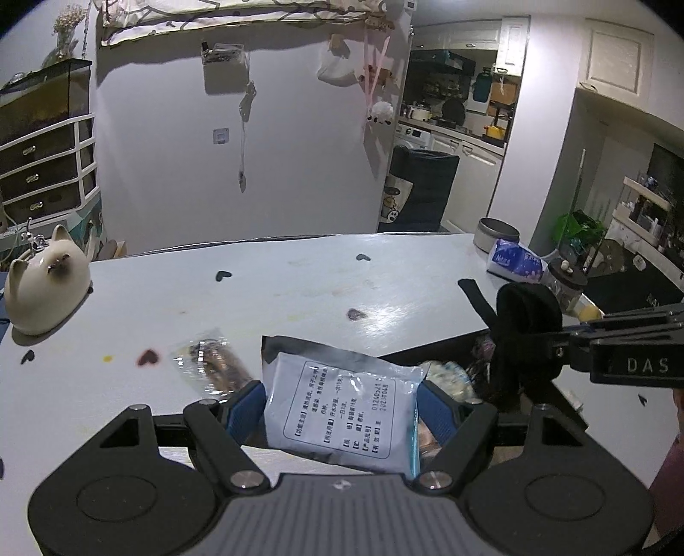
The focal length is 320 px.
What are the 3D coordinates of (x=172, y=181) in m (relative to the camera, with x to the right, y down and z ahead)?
(-0.605, -0.469, 0.961)

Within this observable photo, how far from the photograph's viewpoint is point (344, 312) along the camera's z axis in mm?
464

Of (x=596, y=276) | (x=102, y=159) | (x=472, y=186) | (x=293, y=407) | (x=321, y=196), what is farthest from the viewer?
(x=472, y=186)

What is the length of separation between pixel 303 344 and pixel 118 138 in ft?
3.750

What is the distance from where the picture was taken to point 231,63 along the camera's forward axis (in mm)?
767

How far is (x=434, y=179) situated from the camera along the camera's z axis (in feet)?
4.521

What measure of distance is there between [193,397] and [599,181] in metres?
2.482

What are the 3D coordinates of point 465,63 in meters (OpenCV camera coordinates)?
(1.161, -2.322, 2.126)

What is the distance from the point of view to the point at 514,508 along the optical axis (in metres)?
0.045

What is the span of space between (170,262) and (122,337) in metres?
0.197

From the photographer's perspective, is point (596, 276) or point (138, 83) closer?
point (138, 83)

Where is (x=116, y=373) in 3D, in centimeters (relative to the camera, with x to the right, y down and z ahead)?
(-27.4, 7.4, 31.4)

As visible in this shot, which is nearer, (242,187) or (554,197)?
(242,187)

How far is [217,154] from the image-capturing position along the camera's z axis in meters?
0.969

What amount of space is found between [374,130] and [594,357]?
4.036ft

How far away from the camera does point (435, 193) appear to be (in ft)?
4.712

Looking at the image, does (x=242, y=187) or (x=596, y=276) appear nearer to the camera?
(x=242, y=187)

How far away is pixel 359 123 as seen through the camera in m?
1.059

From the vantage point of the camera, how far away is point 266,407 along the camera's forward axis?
137mm

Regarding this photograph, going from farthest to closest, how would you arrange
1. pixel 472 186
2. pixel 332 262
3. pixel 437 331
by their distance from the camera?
pixel 472 186
pixel 332 262
pixel 437 331

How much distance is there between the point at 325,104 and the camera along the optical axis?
3.199 ft

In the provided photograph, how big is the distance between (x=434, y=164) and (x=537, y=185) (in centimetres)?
79.5

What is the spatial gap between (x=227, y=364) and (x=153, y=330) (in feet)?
0.426
